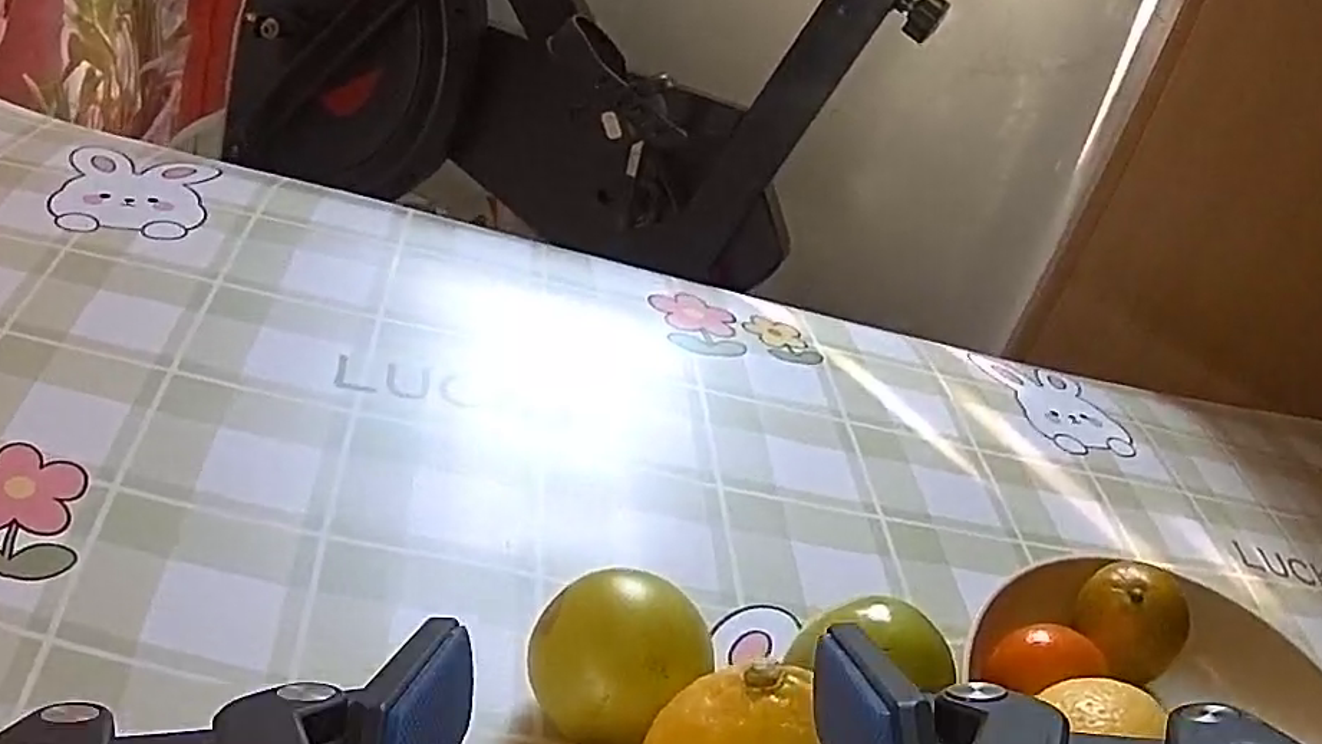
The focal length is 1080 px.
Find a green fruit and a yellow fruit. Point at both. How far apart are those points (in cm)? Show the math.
Green fruit: pixel (617, 641), depth: about 24.7 cm
Yellow fruit: pixel (1128, 609), depth: about 31.8 cm
Gap across the image: about 16.4 cm
Depth gap = 31.8 - 24.7 = 7.1 cm
Total distance = sqrt(gap across the image^2 + depth gap^2) = sqrt(16.4^2 + 7.1^2) = 17.9 cm
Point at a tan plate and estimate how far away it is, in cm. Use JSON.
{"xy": [1239, 661], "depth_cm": 35.2}
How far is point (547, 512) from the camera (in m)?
0.337
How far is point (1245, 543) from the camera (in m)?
0.457
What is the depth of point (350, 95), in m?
1.181
